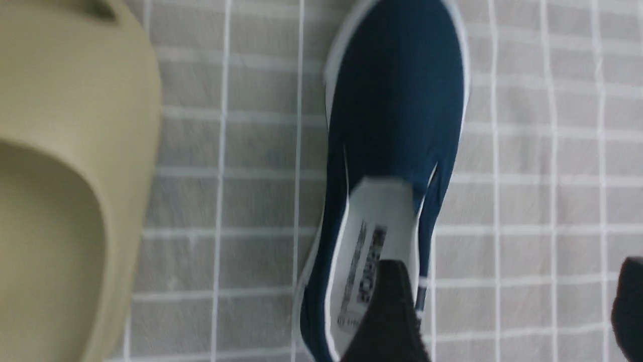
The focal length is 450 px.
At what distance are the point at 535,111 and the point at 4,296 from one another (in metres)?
0.33

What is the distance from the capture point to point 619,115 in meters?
0.33

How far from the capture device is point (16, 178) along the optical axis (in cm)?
23.0

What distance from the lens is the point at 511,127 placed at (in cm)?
30.9

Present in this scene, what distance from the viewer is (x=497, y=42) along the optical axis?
1.006 feet

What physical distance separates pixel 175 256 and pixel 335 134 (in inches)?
4.54

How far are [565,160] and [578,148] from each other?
0.01m

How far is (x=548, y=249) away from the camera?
1.043 feet

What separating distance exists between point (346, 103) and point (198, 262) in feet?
0.41

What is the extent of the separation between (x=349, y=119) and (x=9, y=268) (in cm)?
18.7

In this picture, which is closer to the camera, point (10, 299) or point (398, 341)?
point (398, 341)

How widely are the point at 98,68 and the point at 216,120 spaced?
0.07 meters

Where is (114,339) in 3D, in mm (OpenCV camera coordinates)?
(-118, 82, 250)

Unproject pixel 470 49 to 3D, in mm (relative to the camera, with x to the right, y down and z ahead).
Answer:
(92, -93, 303)

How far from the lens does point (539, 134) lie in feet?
1.03

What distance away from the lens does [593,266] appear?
0.33 meters

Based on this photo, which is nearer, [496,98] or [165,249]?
[165,249]

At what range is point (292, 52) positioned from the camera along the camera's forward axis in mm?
275

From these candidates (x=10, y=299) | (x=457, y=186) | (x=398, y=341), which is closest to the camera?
(x=398, y=341)

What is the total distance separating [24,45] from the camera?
0.606ft

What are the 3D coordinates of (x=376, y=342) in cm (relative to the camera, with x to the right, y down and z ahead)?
(0.8, 2.9, 8.5)

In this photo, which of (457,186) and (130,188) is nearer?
(130,188)

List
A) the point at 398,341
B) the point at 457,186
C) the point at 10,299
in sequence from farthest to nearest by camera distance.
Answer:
the point at 457,186
the point at 10,299
the point at 398,341
